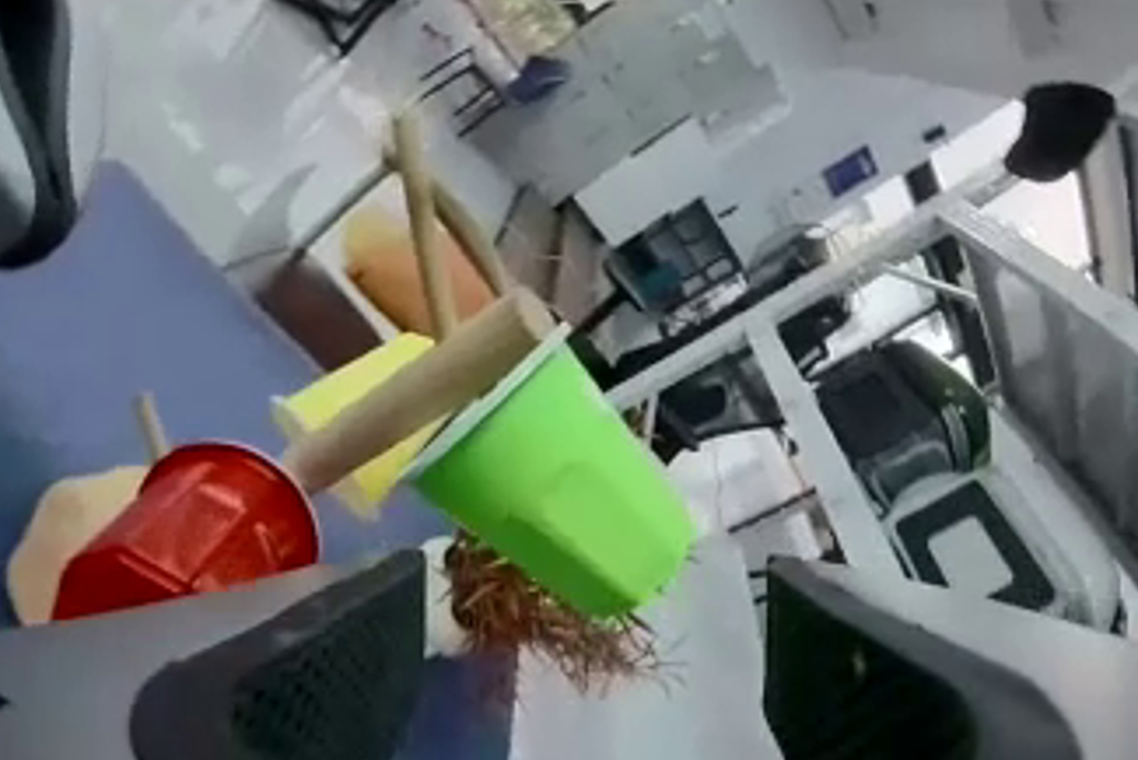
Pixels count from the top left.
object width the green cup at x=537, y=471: 0.051m
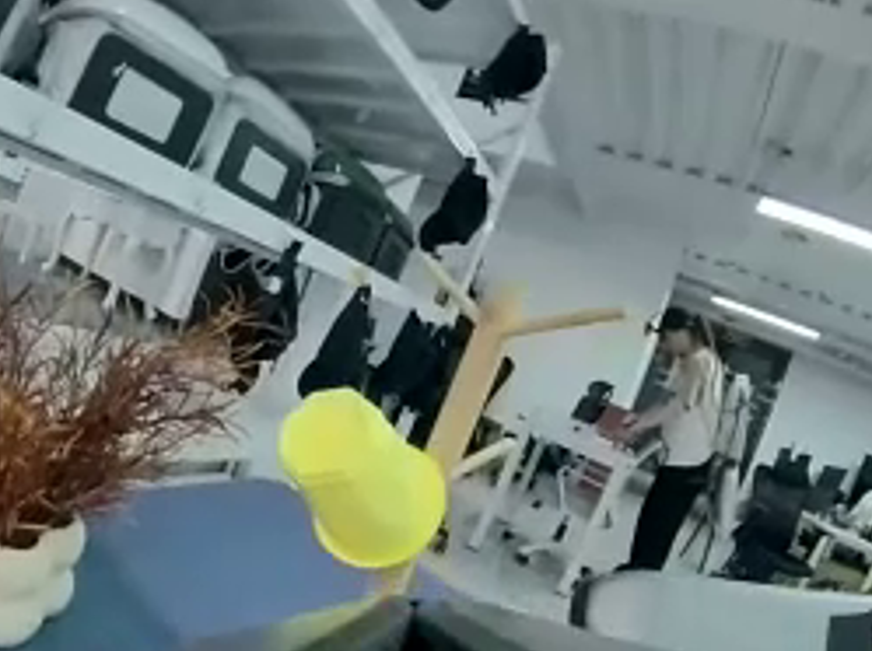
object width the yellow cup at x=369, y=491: 0.055m
